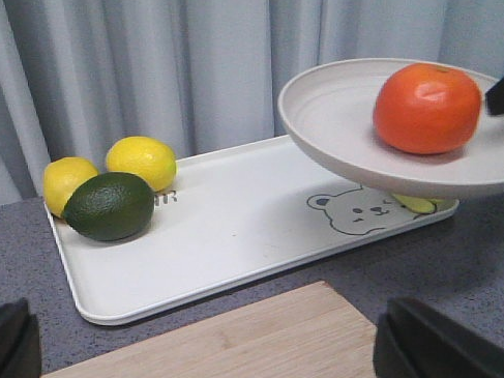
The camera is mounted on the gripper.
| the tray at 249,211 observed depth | 20.7 in |
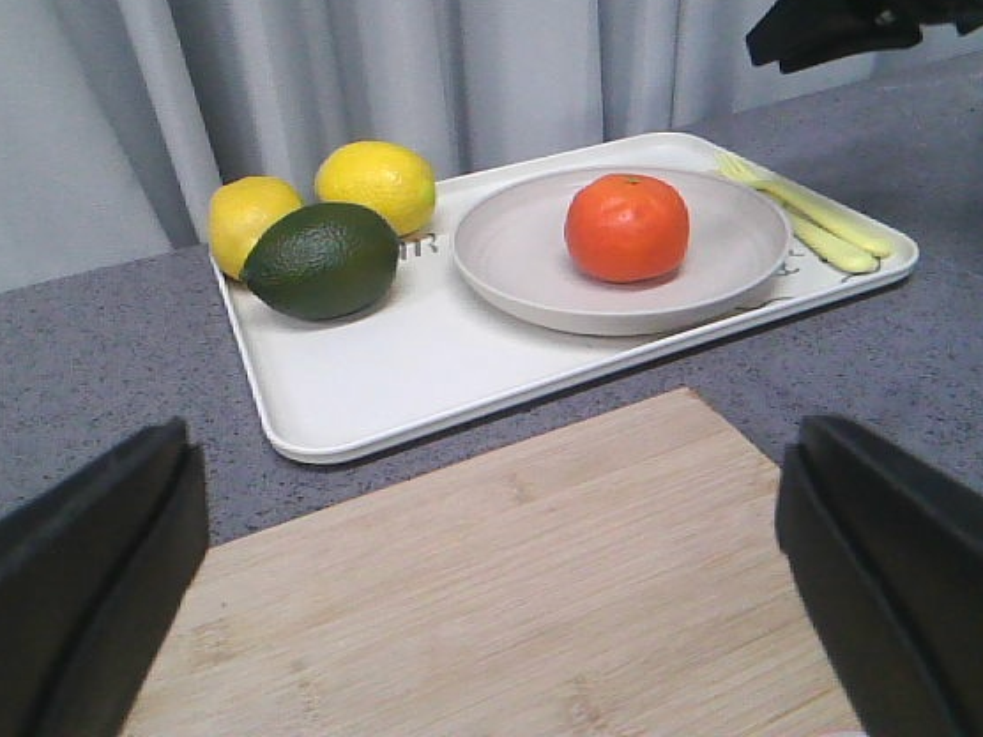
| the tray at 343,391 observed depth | 17.1 in |
